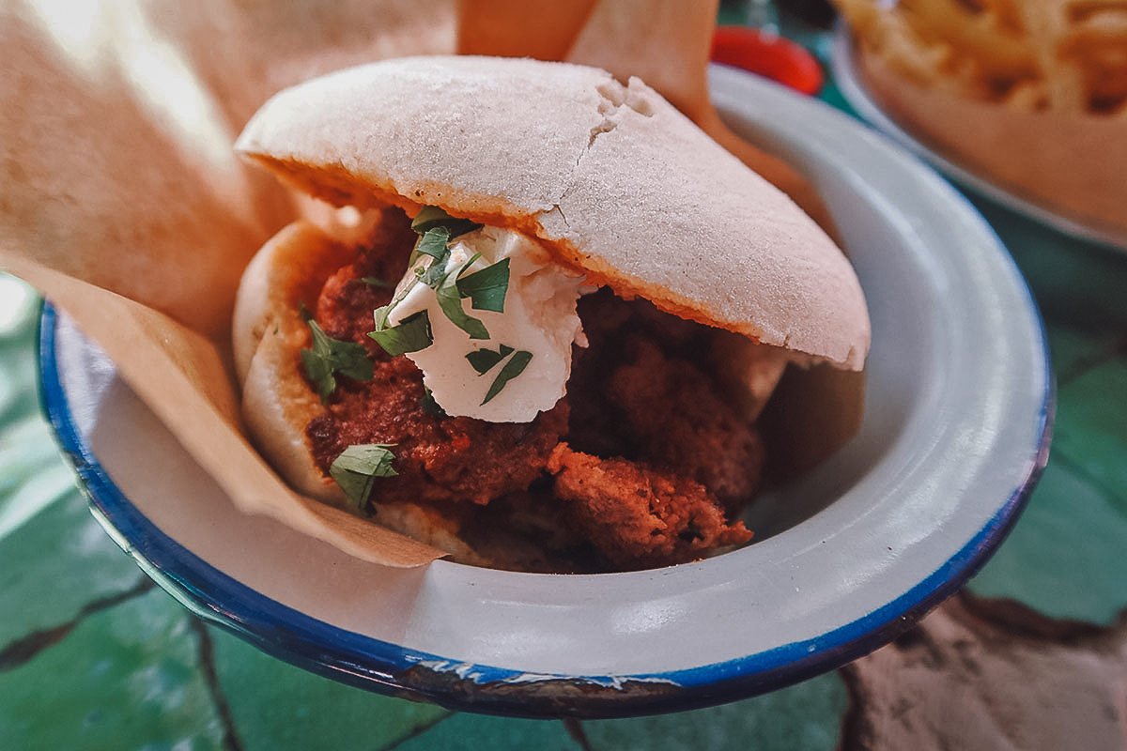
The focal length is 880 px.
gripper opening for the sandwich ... 0.12m
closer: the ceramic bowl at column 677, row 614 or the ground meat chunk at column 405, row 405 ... The ceramic bowl
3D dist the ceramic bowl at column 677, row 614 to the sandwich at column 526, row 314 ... 0.06m
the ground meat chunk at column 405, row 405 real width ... 0.05m
